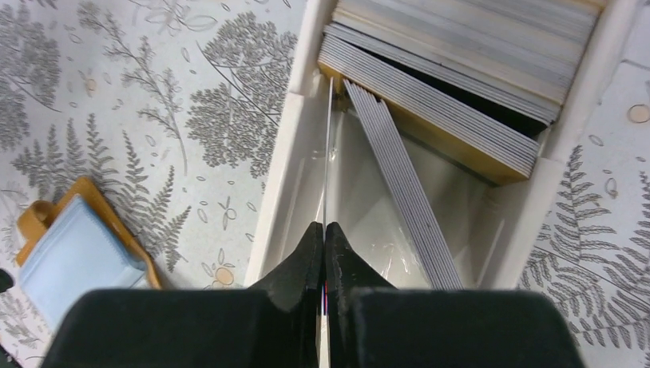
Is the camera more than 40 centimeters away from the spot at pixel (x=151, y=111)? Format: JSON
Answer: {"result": false}
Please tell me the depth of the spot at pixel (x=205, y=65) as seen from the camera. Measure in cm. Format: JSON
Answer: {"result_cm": 20.5}
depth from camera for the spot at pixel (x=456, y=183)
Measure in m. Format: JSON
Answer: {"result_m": 0.168}
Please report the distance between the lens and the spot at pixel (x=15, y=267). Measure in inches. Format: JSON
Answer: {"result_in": 10.8}
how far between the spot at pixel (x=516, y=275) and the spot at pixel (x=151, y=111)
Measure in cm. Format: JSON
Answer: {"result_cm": 21.8}
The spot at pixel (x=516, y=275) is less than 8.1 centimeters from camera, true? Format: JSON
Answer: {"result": false}
